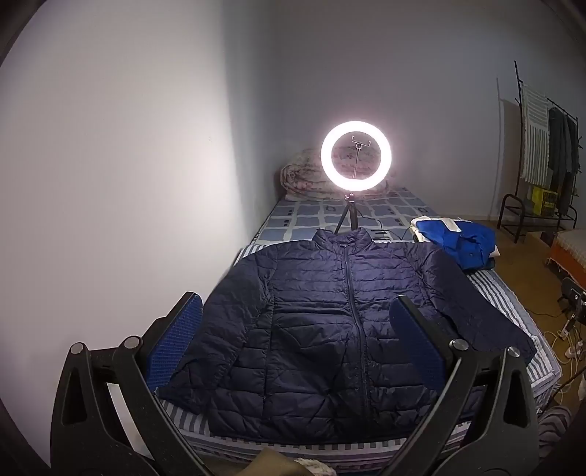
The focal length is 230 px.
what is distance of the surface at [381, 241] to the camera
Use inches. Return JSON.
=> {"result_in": 34.5}
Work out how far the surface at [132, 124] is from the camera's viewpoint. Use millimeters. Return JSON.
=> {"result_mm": 292}
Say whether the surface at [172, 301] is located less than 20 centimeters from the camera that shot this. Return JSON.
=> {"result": false}
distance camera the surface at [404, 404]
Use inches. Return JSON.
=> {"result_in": 10.3}
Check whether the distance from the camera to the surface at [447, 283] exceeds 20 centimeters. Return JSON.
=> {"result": true}
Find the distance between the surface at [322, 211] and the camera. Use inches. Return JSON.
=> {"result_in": 49.0}
